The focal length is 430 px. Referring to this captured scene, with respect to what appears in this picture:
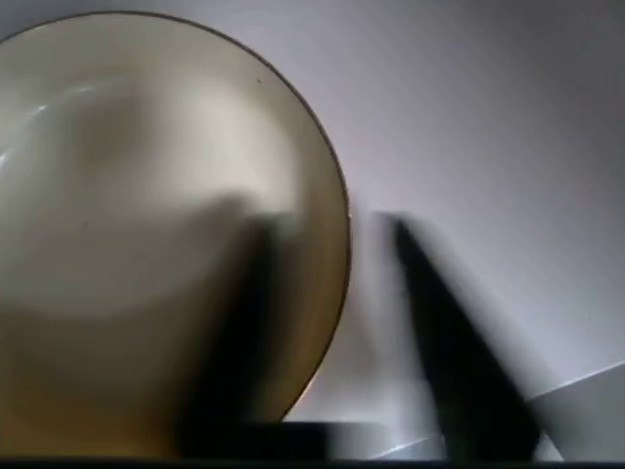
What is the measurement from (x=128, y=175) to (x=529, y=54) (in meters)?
0.17

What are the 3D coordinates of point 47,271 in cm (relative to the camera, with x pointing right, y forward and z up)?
(-9.8, 15.4, -1.4)

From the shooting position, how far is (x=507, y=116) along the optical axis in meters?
0.17

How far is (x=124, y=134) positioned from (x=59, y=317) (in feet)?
0.23

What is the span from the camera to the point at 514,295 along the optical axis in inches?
6.26

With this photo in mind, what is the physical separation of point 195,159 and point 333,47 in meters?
0.08

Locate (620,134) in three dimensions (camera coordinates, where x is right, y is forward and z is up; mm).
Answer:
(119, 166, 39)

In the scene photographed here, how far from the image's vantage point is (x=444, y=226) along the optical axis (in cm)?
16.4

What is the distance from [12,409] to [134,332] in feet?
0.15

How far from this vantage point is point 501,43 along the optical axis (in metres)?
0.18

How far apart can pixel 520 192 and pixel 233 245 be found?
0.11m

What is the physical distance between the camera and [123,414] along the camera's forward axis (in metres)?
0.14

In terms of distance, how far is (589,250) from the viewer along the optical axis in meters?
0.16

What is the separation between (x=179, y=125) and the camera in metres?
0.15

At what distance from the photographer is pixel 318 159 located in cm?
14.2

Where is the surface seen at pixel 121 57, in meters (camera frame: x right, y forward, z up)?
(-0.066, 0.145, 0.061)

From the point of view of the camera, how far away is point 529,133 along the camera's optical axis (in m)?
0.17

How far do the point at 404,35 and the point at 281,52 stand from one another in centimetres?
5.2
